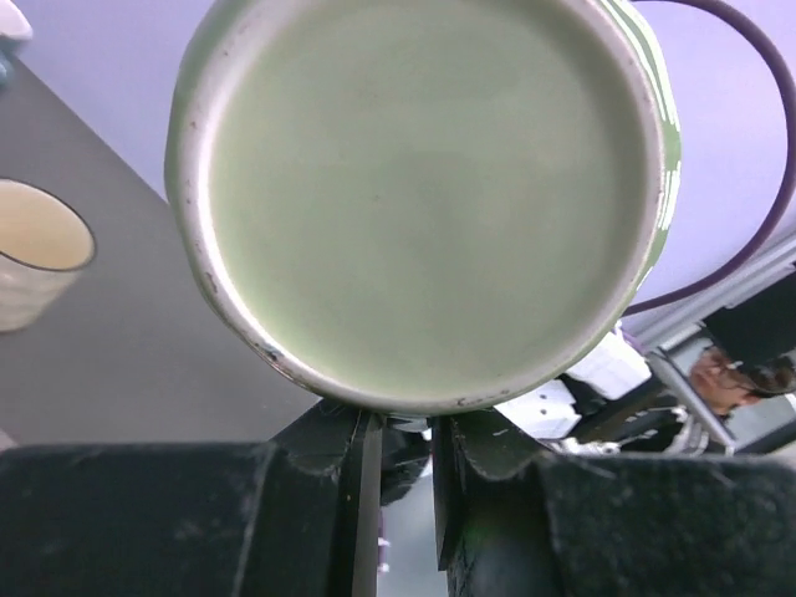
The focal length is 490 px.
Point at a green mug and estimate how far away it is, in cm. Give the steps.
Pixel: (421, 192)
Opposite edges: (173, 207), (673, 207)
Apparent size = 673 - 173 = 500 px
True size ≈ 7.4 cm
Distance from the camera = focal length * true size / apparent size = 490 * 7.4 / 500 = 7.3 cm
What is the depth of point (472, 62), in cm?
6.5
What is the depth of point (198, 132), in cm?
6.6
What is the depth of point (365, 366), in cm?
8.3
